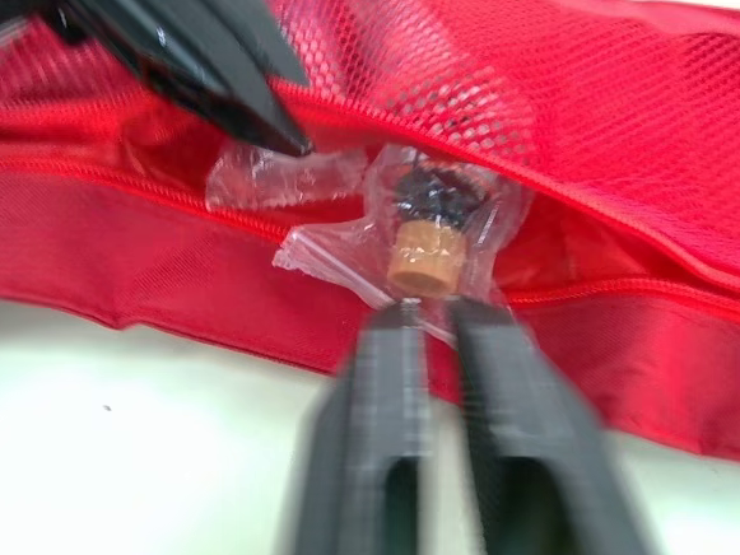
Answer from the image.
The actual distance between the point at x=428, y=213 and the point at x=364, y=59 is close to 61 mm.
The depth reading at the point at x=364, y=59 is 147 mm.
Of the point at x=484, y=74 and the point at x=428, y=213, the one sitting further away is the point at x=484, y=74.
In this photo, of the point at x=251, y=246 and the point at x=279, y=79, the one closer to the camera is the point at x=279, y=79.
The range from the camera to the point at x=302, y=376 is 127 mm.
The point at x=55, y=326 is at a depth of 133 mm.
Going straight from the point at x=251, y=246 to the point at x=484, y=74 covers 82 mm.
